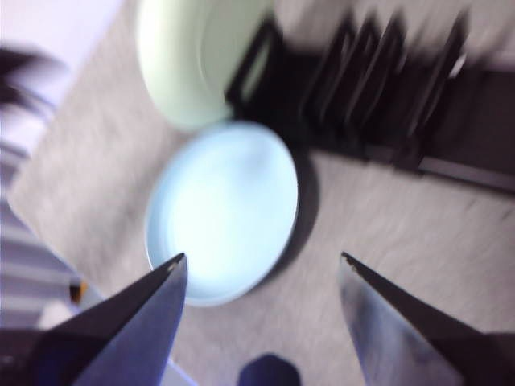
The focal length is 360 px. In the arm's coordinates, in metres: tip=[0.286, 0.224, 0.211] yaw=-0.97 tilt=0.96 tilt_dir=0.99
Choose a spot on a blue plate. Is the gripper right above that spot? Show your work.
Blue plate: pixel (225, 205)
Where the gripper would land: (383, 329)
Offset right in the image ≈ -0.157 m
Offset up in the image ≈ 0.144 m
Image right, in the arm's axes = (cos(yaw), sin(yaw)) = (cos(-0.97), sin(-0.97)) = (0.565, -0.825)
Image up, in the arm's axes = (-sin(yaw), cos(yaw)) = (0.825, 0.565)
Move = offset right * image right + offset up * image up = -0.157 * (0.565, -0.825) + 0.144 * (0.825, 0.565) = (0.030, 0.211) m
Goal = tip + move = (0.286, 0.224) + (0.030, 0.211) = (0.316, 0.435) m
Length of the move = sqrt(0.030^2 + 0.211^2) = 0.213 m
Lined up (within 0.02 m)? 0.213 >= 0.02, so no
